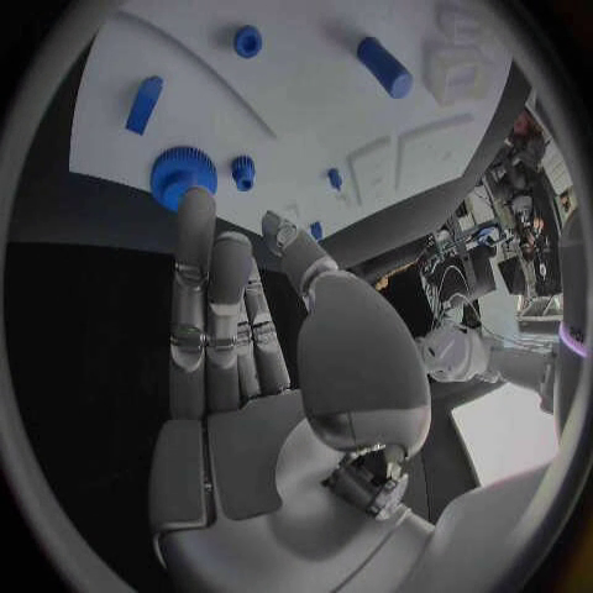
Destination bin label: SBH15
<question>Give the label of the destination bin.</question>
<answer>SBH15</answer>
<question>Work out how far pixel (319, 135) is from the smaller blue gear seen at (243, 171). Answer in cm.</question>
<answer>7.2 cm.</answer>
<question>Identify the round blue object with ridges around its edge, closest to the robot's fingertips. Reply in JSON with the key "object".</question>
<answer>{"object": "gear"}</answer>
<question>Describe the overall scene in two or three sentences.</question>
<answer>A grey robotic hand reaches toward a white surface with several blue parts on it, including a toothed gear and a cylinder. To the right, other robotic equipment, cables and a cluttered room are visible. The view is circular with dark edges, as if taken through a wide-angle lens.</answer>
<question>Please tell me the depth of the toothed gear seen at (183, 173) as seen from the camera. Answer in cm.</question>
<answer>10.3 cm.</answer>
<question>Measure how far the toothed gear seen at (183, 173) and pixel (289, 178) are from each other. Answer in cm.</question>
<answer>10.9 cm.</answer>
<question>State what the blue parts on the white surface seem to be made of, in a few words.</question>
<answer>Probably plastic</answer>
